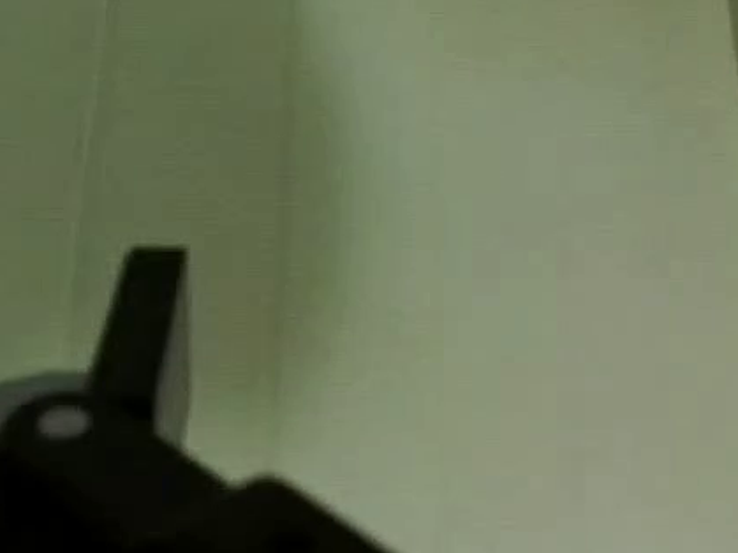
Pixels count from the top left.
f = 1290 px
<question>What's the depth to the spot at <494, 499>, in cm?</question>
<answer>53.1 cm</answer>
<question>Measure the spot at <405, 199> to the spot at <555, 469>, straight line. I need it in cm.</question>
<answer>13.1 cm</answer>
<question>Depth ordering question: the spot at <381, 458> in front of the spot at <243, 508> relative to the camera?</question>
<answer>no</answer>
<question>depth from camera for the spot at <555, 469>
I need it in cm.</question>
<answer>56.3 cm</answer>
